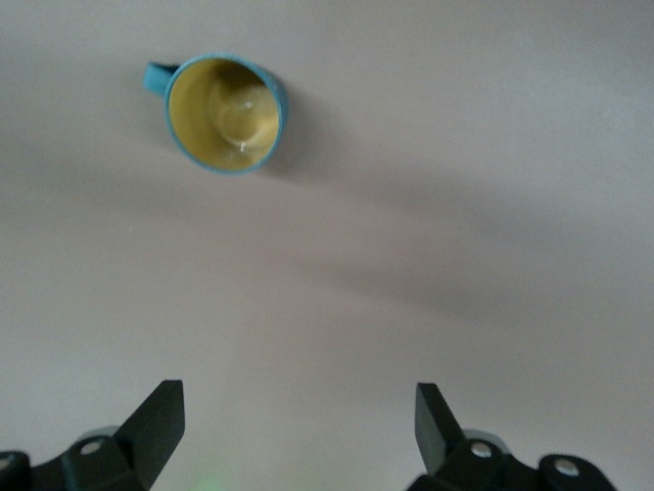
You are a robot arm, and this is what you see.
Looking through the camera, point (524, 378) is about 482 millimeters away.
Looking through the camera, point (189, 299) is about 440 millimeters away.
Looking through the camera, point (288, 307) is about 444 millimeters away.
Looking through the camera, point (348, 414) is about 505 millimeters away.
Looking through the camera, point (376, 333) is about 458 millimeters away.
